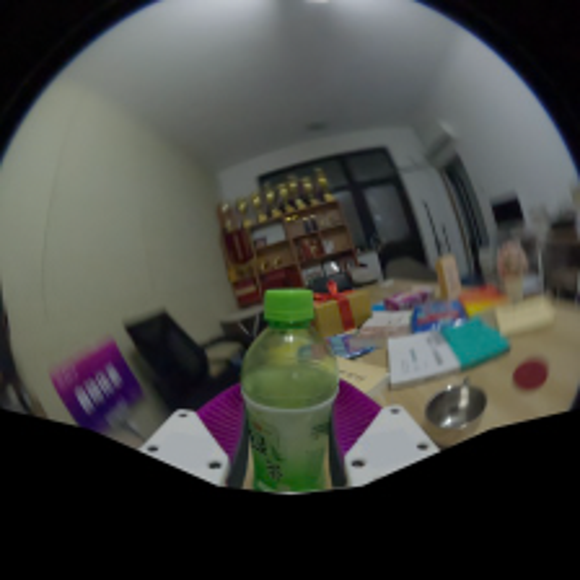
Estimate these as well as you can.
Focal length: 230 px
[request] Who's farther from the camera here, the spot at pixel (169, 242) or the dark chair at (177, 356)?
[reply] the spot at pixel (169, 242)
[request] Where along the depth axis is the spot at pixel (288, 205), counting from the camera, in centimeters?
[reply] I'd estimate 309.4 cm.
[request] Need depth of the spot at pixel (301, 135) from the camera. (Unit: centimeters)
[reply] Somewhere near 290.8 cm.
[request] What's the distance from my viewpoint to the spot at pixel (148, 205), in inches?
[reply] Roughly 63.3 in from the viewpoint.
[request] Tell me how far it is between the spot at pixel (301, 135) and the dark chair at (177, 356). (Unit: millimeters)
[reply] They're about 3357 mm apart.
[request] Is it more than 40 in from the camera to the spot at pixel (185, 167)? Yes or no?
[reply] yes
